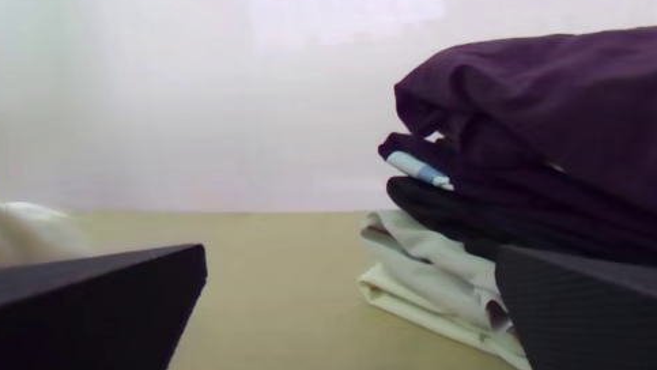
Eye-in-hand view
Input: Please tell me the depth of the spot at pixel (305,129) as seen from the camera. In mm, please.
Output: The depth is 722mm.
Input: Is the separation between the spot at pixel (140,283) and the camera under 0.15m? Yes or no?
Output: Yes.
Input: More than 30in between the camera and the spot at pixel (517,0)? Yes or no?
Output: No.
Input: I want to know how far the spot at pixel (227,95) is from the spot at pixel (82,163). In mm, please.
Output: Estimated: 412mm.
